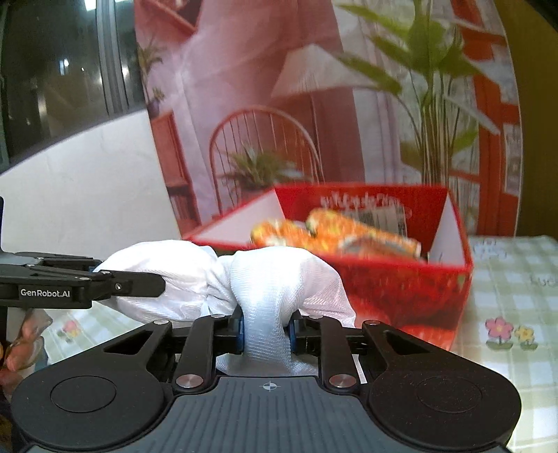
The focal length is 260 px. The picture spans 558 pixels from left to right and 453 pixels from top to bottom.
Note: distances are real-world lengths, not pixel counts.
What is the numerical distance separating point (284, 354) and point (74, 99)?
1566 millimetres

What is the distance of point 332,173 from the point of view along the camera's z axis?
0.637m

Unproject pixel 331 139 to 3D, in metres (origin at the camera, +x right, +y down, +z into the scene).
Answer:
(0.153, -0.255, 0.595)

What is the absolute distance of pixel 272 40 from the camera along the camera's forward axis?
1.758ft

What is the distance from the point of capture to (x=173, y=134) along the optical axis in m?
0.912

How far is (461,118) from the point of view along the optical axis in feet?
1.263

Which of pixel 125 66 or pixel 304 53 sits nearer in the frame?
pixel 304 53

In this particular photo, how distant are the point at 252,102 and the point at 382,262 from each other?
2.146 feet

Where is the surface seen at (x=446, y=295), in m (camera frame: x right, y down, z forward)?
(0.133, 0.040, 0.158)

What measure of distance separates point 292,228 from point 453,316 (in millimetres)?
224

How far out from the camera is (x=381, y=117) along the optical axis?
49.8 cm

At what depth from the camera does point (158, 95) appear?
0.864 meters

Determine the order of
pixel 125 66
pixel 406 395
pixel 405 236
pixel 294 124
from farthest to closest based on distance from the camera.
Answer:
1. pixel 125 66
2. pixel 294 124
3. pixel 405 236
4. pixel 406 395

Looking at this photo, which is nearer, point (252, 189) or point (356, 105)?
point (356, 105)

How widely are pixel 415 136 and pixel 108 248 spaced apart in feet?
4.283

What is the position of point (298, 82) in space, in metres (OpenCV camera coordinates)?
(0.073, -0.404, 0.565)

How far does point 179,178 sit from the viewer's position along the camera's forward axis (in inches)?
39.77

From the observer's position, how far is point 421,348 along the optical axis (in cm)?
6.6

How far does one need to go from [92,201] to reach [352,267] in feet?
4.041

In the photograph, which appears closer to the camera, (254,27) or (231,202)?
(254,27)

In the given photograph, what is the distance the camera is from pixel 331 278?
0.129m

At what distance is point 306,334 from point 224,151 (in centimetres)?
80.9

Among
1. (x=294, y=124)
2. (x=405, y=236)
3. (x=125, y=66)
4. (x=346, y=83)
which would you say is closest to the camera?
(x=405, y=236)
